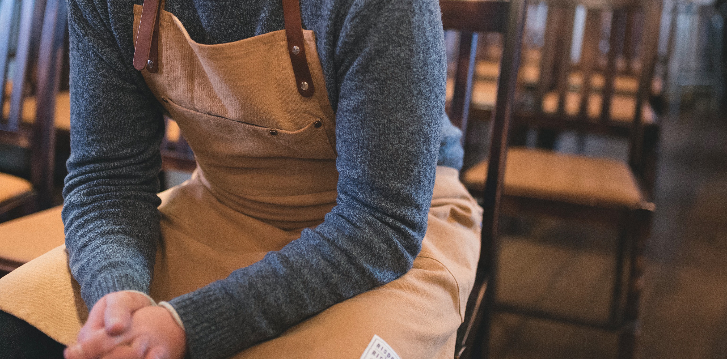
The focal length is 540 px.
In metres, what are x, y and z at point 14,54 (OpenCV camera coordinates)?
(-1.17, -0.42, 1.83)

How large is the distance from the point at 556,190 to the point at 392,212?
0.72 metres

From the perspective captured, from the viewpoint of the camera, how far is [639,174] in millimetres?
1271

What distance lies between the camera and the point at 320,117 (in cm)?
55

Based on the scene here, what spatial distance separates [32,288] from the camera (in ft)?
1.76

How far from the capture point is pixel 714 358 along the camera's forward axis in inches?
48.2

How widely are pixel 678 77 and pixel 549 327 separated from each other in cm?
363

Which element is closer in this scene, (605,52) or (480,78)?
(480,78)

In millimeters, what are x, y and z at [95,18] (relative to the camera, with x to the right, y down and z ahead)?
(-282, -169, 571)

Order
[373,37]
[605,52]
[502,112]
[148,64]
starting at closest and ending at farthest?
1. [373,37]
2. [148,64]
3. [502,112]
4. [605,52]

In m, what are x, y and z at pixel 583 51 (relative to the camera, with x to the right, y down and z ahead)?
(0.58, -0.34, 1.43)

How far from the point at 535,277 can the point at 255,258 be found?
1.25 metres

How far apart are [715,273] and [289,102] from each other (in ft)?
5.49

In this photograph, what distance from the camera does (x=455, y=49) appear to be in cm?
147

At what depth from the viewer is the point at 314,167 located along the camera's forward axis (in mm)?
609

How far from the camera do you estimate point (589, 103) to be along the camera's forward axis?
5.00ft

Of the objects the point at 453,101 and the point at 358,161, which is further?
the point at 453,101

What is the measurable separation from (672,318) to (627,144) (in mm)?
2237

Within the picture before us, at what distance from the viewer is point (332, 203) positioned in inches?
24.6

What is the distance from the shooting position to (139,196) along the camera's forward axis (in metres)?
0.63

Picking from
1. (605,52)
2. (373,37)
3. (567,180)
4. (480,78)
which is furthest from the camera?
(605,52)

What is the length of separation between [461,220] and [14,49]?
1.78 meters
